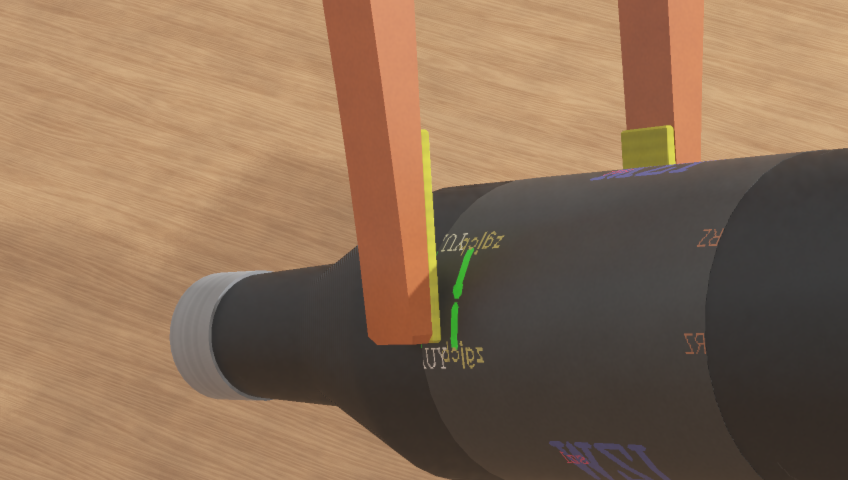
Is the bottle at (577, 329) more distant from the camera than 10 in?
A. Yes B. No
A
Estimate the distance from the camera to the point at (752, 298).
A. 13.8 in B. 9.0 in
A
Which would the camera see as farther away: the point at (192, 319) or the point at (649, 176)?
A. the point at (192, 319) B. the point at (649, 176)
A
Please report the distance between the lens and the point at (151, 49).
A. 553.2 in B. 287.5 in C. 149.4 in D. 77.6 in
D
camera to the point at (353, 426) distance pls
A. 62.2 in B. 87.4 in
A
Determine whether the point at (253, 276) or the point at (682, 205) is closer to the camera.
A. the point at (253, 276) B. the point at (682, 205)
B
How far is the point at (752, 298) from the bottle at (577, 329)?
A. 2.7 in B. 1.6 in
B
